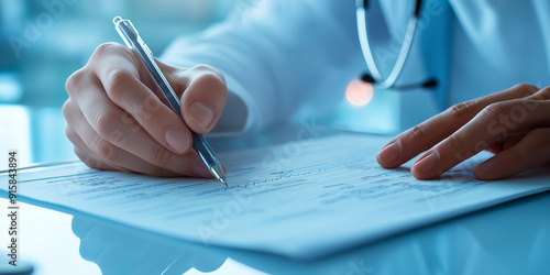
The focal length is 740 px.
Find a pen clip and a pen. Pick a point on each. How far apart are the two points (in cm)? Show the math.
Pen clip: at (130, 34), depth ≈ 47.7 cm
Pen: at (167, 94), depth ≈ 46.0 cm
Offset in the image plane ≈ 4.7 cm
Depth offset = 47.7 - 46.0 = 1.7 cm
Distance = sqrt(offset in the image plane^2 + depth offset^2) = sqrt(4.7^2 + 1.7^2) = 5.0 cm
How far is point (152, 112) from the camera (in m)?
0.445
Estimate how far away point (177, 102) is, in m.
0.454
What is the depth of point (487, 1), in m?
0.627
